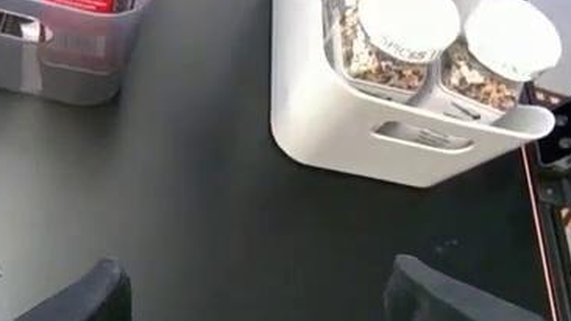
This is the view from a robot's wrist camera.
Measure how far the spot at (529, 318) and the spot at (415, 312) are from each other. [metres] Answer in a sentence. The straight-line distance between the spot at (529, 318) and the spot at (415, 312) is 0.020 m.
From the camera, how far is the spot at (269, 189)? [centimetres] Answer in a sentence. The distance from the camera to the spot at (269, 189) is 30.1 cm.
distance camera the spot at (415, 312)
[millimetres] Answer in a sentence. Relative to the camera, the spot at (415, 312) sits at a depth of 94 mm.
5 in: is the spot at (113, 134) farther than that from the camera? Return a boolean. True
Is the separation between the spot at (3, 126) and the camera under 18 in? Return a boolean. True
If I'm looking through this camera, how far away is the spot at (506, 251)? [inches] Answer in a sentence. From where the picture was taken, the spot at (506, 251) is about 13.9 in away.
